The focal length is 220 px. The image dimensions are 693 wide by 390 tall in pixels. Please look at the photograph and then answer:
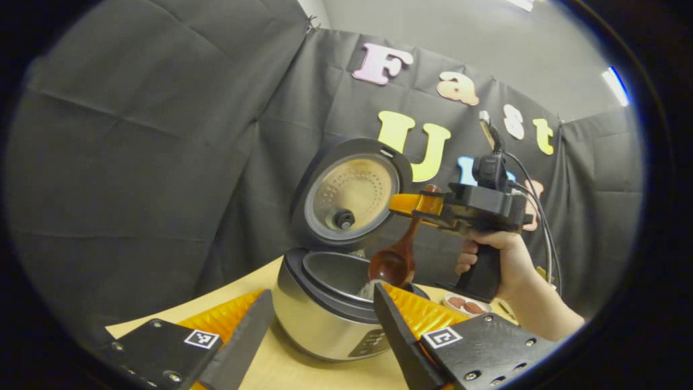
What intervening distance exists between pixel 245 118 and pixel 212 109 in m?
0.173

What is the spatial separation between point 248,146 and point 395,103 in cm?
72.3

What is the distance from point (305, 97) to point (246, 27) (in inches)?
18.91

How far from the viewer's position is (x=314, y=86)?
0.905 m

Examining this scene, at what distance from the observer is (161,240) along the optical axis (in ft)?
1.536

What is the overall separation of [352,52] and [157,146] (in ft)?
3.653

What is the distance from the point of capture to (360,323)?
0.211 metres

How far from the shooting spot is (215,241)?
0.783m

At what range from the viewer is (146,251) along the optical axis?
1.342 ft

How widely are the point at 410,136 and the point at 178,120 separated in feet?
3.015

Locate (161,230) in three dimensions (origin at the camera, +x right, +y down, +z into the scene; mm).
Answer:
(-555, 137, 467)

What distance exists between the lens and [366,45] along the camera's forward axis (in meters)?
0.985

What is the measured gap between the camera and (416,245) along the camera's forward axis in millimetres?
915

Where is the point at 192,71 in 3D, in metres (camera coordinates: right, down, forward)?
(-0.468, -0.438, 0.432)

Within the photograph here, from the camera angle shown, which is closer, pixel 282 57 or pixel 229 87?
pixel 229 87

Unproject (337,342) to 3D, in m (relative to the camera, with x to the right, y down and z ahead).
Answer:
(-0.004, 0.213, 0.212)

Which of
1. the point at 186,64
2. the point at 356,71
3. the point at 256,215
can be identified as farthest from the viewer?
the point at 356,71

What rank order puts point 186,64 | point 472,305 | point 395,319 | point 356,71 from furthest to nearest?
1. point 356,71
2. point 472,305
3. point 186,64
4. point 395,319

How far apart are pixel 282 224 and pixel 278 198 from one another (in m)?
0.126

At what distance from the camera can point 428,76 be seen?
97.2cm

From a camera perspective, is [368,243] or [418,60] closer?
[368,243]

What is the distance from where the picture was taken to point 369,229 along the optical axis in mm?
498

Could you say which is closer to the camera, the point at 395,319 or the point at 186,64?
the point at 395,319
